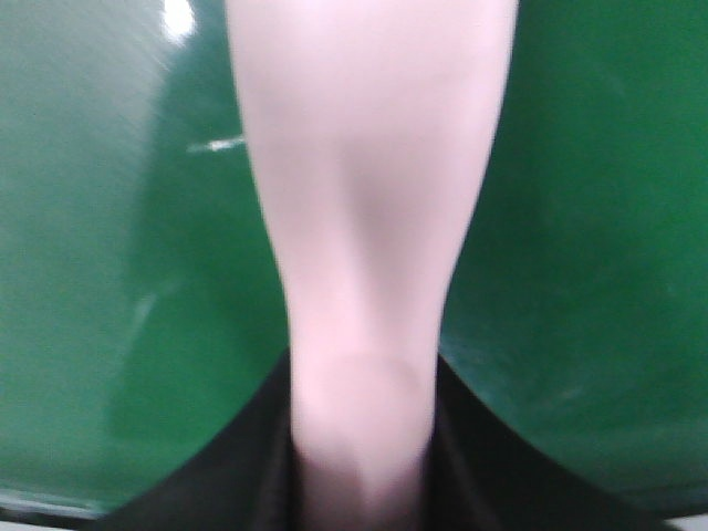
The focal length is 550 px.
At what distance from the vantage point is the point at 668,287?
0.536ft

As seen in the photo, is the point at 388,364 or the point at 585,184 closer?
the point at 388,364

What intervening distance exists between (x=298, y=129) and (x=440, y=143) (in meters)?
0.024

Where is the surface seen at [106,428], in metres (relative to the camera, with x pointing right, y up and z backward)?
(-0.092, -0.067, -0.203)

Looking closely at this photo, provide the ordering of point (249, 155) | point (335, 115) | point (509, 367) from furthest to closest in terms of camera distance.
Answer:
point (509, 367), point (249, 155), point (335, 115)

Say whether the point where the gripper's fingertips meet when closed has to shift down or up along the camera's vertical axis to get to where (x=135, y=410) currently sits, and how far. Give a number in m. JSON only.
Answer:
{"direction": "down", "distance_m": 0.030}

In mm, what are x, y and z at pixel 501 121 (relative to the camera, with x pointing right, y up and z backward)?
(38, 33, -143)

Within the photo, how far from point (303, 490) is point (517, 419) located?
5.18 inches

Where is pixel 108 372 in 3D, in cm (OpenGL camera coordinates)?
(-8.7, -4.4, -19.4)

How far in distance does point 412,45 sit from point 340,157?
2.0 cm

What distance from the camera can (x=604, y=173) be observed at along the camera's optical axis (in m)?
0.151

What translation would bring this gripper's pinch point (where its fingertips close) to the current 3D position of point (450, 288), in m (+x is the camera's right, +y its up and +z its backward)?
(0.031, 0.016, -0.059)

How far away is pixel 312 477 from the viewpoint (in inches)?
3.85

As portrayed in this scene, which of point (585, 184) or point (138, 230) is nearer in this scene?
point (585, 184)

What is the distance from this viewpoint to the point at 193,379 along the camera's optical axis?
19.7cm

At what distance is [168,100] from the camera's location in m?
0.157

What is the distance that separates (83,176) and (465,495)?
147 mm

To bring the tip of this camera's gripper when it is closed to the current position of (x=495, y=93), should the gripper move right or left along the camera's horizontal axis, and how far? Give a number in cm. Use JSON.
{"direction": "right", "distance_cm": 2.6}

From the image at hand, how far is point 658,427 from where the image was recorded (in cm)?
20.4

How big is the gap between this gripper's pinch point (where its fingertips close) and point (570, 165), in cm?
8.4

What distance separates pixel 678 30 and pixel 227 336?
0.523ft

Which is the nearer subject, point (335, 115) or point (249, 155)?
point (335, 115)

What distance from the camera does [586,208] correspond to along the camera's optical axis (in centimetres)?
15.6

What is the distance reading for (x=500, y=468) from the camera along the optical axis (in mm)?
73

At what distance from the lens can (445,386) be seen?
0.099 meters

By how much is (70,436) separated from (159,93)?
133mm

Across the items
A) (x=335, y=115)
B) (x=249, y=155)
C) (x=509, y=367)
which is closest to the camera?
(x=335, y=115)
